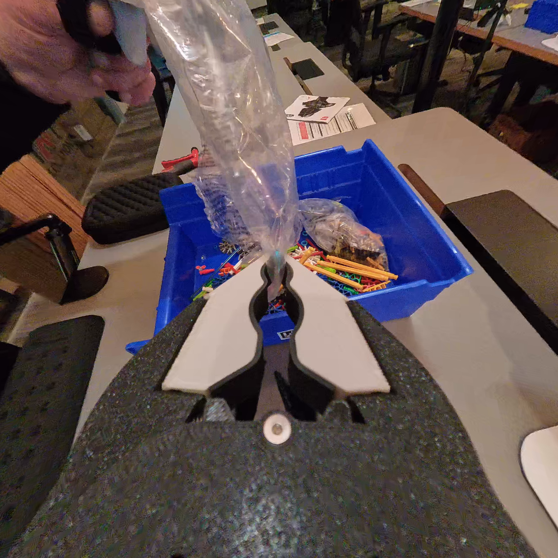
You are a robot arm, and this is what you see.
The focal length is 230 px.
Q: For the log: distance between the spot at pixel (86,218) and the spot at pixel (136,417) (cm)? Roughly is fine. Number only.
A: 49
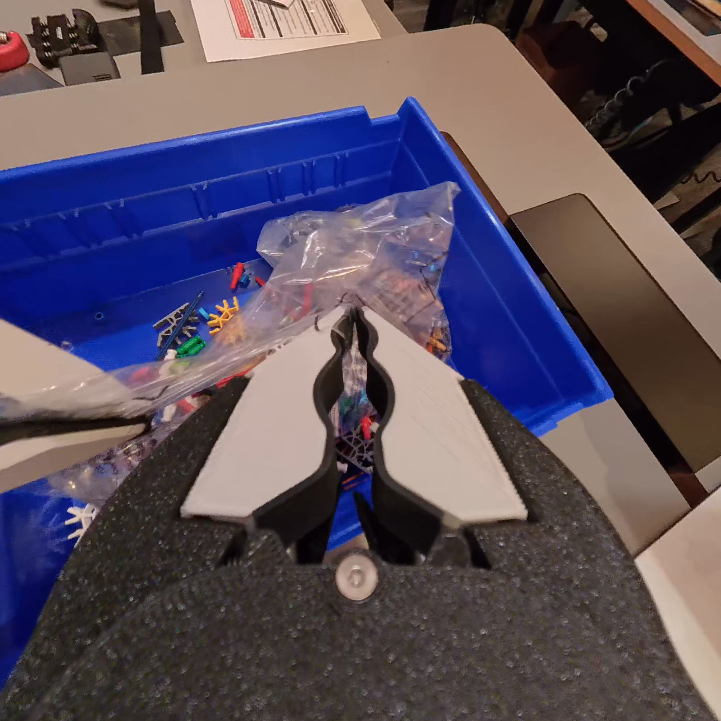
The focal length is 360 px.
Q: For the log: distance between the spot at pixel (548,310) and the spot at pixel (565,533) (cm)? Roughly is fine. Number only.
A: 15
